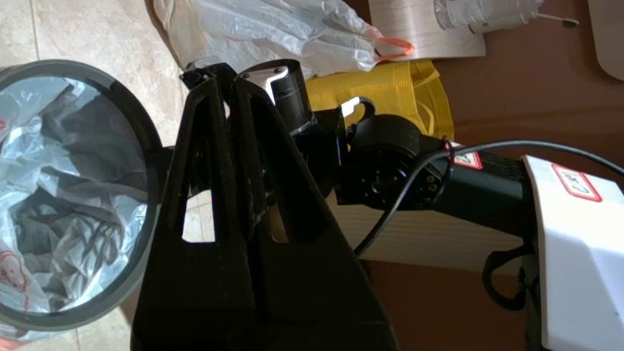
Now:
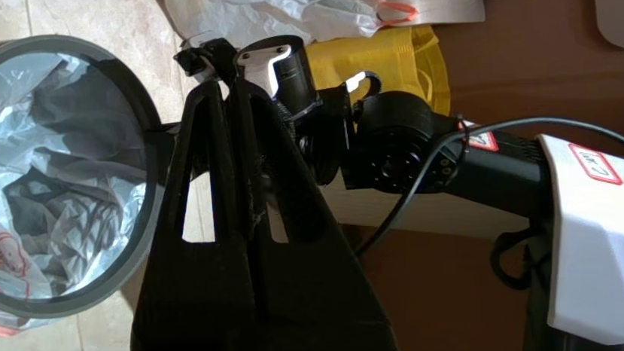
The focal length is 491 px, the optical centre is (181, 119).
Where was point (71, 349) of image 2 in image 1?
out of view
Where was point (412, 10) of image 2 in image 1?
[408, 46]
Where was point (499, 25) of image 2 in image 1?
[499, 59]
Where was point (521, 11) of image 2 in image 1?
[521, 46]
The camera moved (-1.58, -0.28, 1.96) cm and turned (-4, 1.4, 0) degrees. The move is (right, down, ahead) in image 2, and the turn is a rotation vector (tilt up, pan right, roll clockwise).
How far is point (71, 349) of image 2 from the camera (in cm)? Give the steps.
Match in image 1: out of view, so can't triangulate
Depth ≈ 75.5 cm
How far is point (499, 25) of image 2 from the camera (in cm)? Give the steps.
Match in image 1: (499, 59)
Lens distortion: small
Without the rotation = (499, 59) rotated by (4, -1.4, 0) degrees = (486, 25)
Disparity in x = 486 - 499 = -13 px
Pixels from centre = 486 - 181 = 305 px
Depth = (focal length × move right - pixels from centre × move ahead) / disparity = (491 × (-1.58) - 305 × 1.96) / (-13) = (-775.78 - 597.8) / (-13) = -1373.58 / (-13) = 105.7 cm
